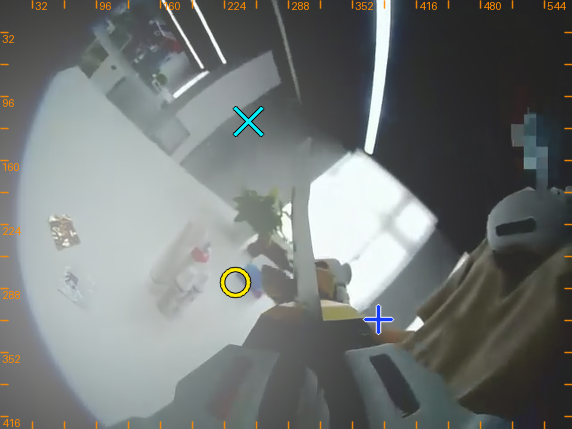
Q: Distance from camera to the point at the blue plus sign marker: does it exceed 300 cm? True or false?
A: False
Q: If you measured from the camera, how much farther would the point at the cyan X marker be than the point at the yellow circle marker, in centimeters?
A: 237.8 cm
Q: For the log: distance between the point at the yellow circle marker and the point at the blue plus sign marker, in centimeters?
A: 212.2 cm
